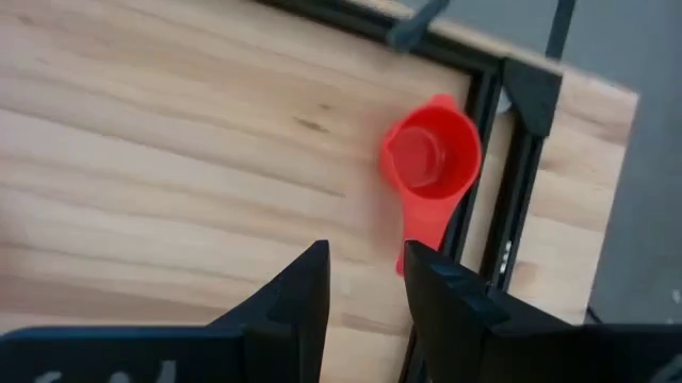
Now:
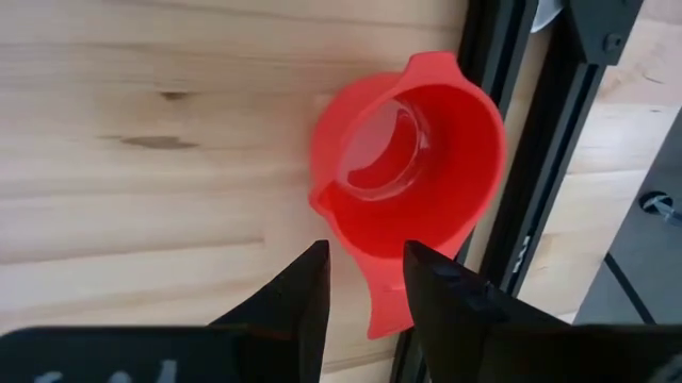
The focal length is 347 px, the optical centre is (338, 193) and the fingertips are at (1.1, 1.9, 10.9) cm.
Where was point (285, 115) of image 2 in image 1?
[371, 127]
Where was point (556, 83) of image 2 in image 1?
[516, 147]
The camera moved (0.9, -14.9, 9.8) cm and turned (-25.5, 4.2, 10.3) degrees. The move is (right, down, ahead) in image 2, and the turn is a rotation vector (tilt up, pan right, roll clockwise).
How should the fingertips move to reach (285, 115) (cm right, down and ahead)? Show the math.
Match in image 1: (371, 127)
Lens distortion: small
Without the rotation = (371, 127) rotated by (25.5, -4.2, -10.3) degrees = (318, -64)
Shift in y = -64 − 115 = -179 px
Pixels from centre = -64 − 193 = -257 px
Depth = (focal length × move down − pixels from centre × move ahead) ÷ shift = (347 × (-14.9) − (-257) × 9.8) ÷ (-179) = (-5170.3 − (-2518.6)) ÷ (-179) = -2651.7 ÷ (-179) = 14.8 cm
Right of the camera = (x − centre x) × depth ÷ focal length = (285 − 338) × 14.8 ÷ 347 = -2.3 cm
Down from the camera = (y − centre y) × depth ÷ focal length = (115 − 193) × 14.8 ÷ 347 = -3.3 cm
Offset = (right, down, depth) − fingertips = (-2.3, -3.3, 14.8) − (1.1, 1.9, 10.9) = (-3.4, -5.2, 3.9) cm
Is that point where the fingertips would close? no
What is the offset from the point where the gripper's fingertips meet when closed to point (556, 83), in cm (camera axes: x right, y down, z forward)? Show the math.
Match in image 1: (516, 147)
Lens distortion: small
Without the rotation = (516, 147) rotated by (25.5, -4.2, -10.3) degrees = (489, -64)
Shift in y = -64 − 83 = -147 px
Pixels from centre = -64 − 193 = -257 px
Depth = (focal length × move down − pixels from centre × move ahead) ÷ shift = (347 × (-14.9) − (-257) × 9.8) ÷ (-147) = (-5170.3 − (-2518.6)) ÷ (-147) = -2651.7 ÷ (-147) = 18.0 cm
Right of the camera ≈ 11.5 cm
Down from the camera ≈ -5.8 cm
Offset = (right, down, depth) − fingertips = (11.5, -5.8, 18.0) − (1.1, 1.9, 10.9) = (10.4, -7.7, 7.1) cm
Is that point where the fingertips would close? no
